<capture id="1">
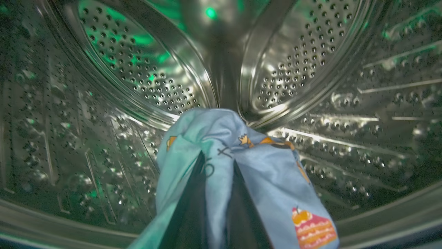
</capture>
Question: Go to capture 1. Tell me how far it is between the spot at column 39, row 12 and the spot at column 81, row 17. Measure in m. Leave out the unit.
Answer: 0.048

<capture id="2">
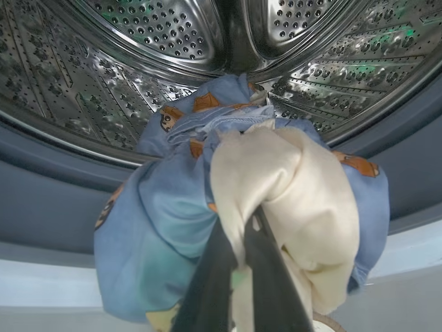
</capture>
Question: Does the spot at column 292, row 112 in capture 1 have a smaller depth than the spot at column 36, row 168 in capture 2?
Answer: No.

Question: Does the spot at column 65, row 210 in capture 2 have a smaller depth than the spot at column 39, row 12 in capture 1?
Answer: Yes.

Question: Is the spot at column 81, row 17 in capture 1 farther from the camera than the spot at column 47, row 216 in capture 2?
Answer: Yes.

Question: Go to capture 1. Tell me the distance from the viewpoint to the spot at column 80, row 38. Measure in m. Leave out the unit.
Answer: 0.231

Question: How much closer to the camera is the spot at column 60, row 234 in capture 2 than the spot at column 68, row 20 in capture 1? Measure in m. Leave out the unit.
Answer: 0.056

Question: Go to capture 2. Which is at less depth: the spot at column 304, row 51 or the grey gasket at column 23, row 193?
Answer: grey gasket at column 23, row 193

